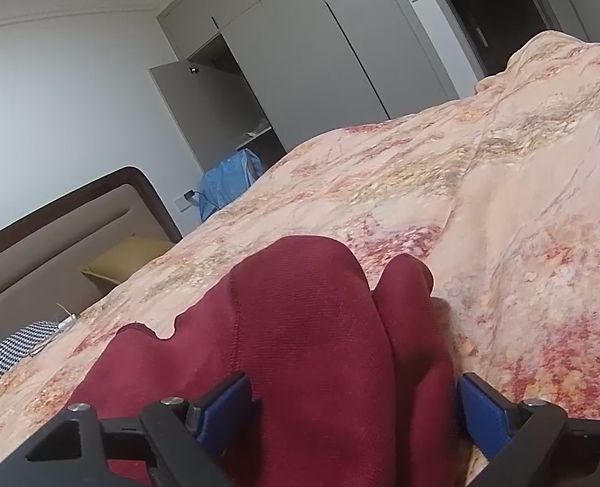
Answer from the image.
Identify the one closer to the camera: the spot at (322,150) or the spot at (108,74). Answer: spot at (322,150)
Which one is more distant from the lens: the spot at (441,196) or the spot at (69,379)? Answer: spot at (69,379)
What is the distance between the camera and the spot at (447,284) (m)? Just the number. Answer: 0.20
Which of the spot at (183,223) and the spot at (422,20) is at the front, depth-wise? Answer: spot at (422,20)
Tell me how far it is between the spot at (447,284) and the spot at (69,379). Report lengths in m. Just the number. Answer: 0.51
